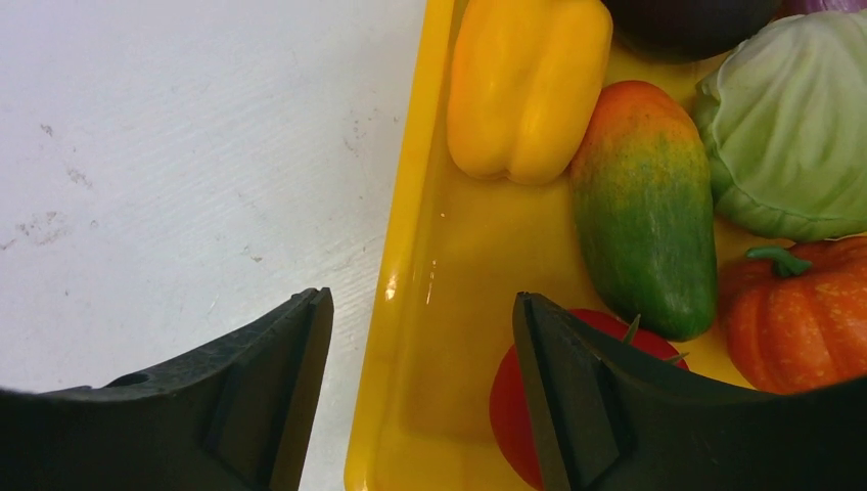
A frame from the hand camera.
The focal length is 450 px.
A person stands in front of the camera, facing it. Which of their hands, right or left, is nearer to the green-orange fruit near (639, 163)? left
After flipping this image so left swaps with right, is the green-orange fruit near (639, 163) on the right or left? left
